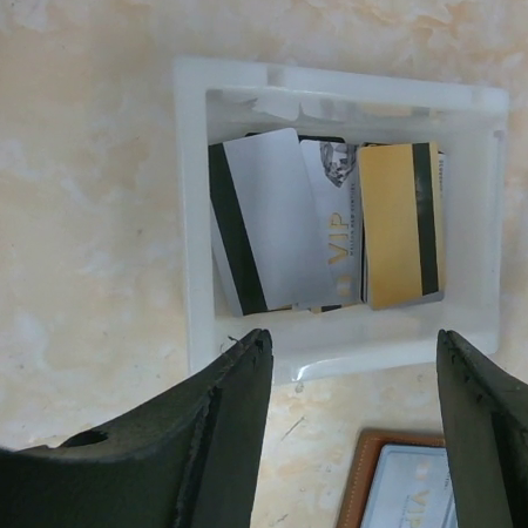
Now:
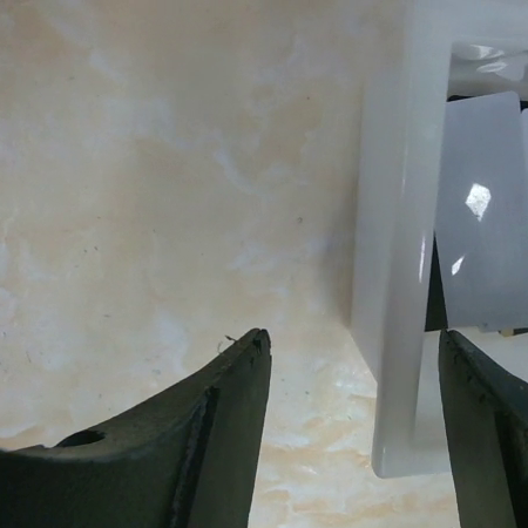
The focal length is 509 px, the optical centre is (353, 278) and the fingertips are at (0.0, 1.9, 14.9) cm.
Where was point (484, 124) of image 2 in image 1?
[271, 153]
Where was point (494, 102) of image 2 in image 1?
[278, 136]
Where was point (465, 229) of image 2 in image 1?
[269, 232]
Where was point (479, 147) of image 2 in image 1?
[270, 169]
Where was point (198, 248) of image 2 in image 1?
[53, 258]
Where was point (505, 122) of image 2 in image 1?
[288, 150]
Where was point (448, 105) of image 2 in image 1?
[244, 139]
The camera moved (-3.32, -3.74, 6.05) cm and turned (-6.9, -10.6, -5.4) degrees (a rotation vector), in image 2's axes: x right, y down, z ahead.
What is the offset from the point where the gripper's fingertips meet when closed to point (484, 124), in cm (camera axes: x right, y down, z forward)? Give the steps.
In image 1: (271, 153)
Lens distortion: small
Without the rotation = (271, 153) rotated by (6.9, 10.6, 5.4) degrees = (380, 84)
Parallax in x = 380 - 484 = -104 px
Pixels from centre = 380 - 353 = 27 px
Depth = (focal length * move right - pixels from centre * move ahead) / parallax = (509 * (-3.32) - 27 * 6.05) / (-104) = (-1689.88 - 163.35) / (-104) = -1853.23 / (-104) = 17.8 cm
Right of the camera = (x - centre x) * depth / focal length = (484 - 353) * 17.8 / 509 = 4.6 cm
Down from the camera = (y - centre y) * depth / focal length = (124 - 278) * 17.8 / 509 = -5.4 cm
From the fingertips = (right, down, depth) - fingertips = (4.6, -5.4, 17.8) - (0.0, 1.9, 14.9) = (4.6, -7.3, 2.9) cm
Is that point where the fingertips would close? no
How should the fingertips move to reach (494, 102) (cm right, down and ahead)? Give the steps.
In image 1: (278, 136)
Lens distortion: small
Without the rotation = (278, 136) rotated by (6.9, 10.6, 5.4) degrees = (389, 66)
Parallax in x = 389 - 494 = -105 px
Pixels from centre = 389 - 353 = 36 px
Depth = (focal length * move right - pixels from centre * move ahead) / parallax = (509 * (-3.32) - 36 * 6.05) / (-105) = (-1689.88 - 217.8) / (-105) = -1907.68 / (-105) = 18.2 cm
Right of the camera = (x - centre x) * depth / focal length = (494 - 353) * 18.2 / 509 = 5.0 cm
Down from the camera = (y - centre y) * depth / focal length = (102 - 278) * 18.2 / 509 = -6.3 cm
From the fingertips = (right, down, depth) - fingertips = (5.0, -6.3, 18.2) - (0.0, 1.9, 14.9) = (5.0, -8.2, 3.3) cm
Is that point where the fingertips would close? no
